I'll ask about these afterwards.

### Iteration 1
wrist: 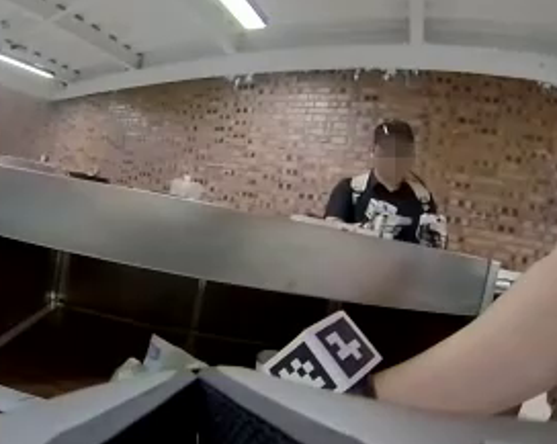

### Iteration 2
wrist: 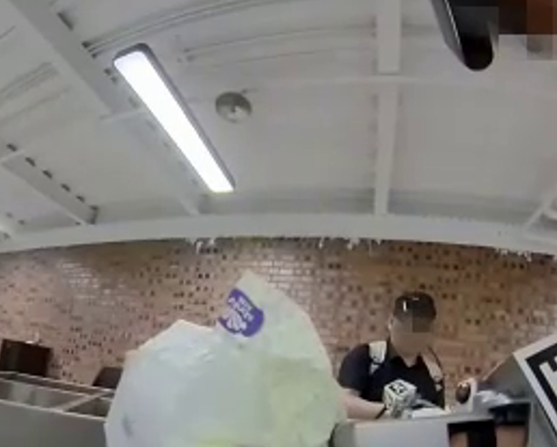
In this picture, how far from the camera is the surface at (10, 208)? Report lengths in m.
Around 3.16 m.
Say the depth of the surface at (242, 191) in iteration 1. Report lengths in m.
Around 2.53 m.
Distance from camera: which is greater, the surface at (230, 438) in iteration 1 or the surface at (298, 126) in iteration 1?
The surface at (298, 126) in iteration 1.
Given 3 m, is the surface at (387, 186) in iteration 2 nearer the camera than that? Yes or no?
Yes.
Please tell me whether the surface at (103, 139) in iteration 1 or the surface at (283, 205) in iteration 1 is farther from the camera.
The surface at (103, 139) in iteration 1.
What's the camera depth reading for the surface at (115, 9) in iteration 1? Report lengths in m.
Around 2.20 m.
